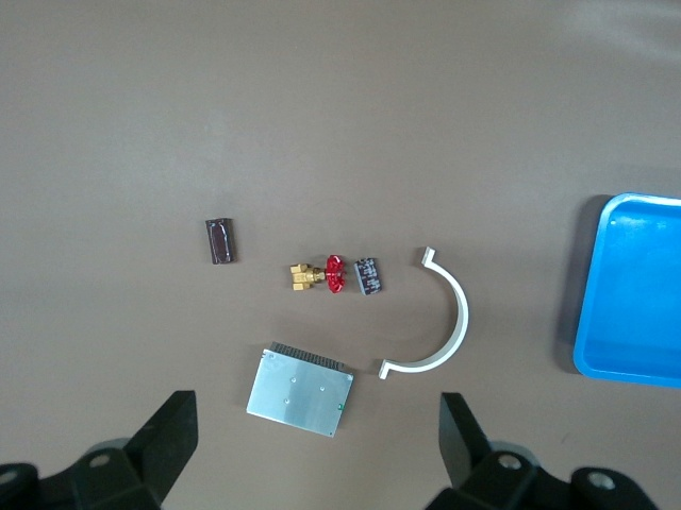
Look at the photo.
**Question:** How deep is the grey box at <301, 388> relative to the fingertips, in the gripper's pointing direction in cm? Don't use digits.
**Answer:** Forty centimetres

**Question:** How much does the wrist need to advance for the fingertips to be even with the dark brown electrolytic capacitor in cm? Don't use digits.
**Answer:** Forty-one centimetres

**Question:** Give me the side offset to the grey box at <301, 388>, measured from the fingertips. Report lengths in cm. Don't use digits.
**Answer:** Left five centimetres

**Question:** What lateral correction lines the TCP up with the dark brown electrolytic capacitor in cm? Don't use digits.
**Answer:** Left sixteen centimetres

